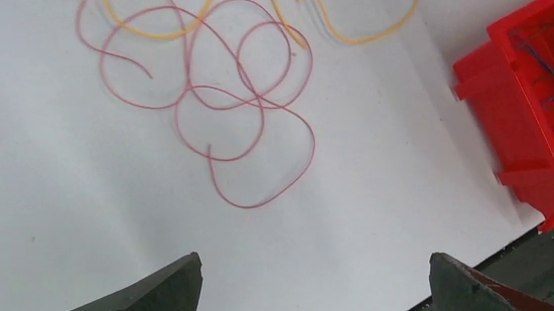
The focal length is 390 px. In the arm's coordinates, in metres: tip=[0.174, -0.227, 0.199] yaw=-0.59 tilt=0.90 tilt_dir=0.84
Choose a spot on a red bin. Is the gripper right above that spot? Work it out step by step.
Red bin: pixel (504, 84)
Going straight down, the gripper lands at: (277, 235)
Gap right in the picture ≈ 0.170 m
Gap up in the picture ≈ 0.118 m
Picture right, in the arm's axes = (cos(yaw), sin(yaw)) = (cos(-0.59), sin(-0.59)) = (0.831, -0.556)
Picture up, in the arm's axes = (-sin(yaw), cos(yaw)) = (0.556, 0.831)
Move = gap right * picture right + gap up * picture up = 0.170 * (0.831, -0.556) + 0.118 * (0.556, 0.831) = (0.207, 0.004) m
New position = tip + move = (0.174, -0.227) + (0.207, 0.004) = (0.381, -0.223) m
Length of the move = sqrt(0.207^2 + 0.004^2) = 0.207 m
Lined up (within 0.02 m)? 0.207 >= 0.02, so no
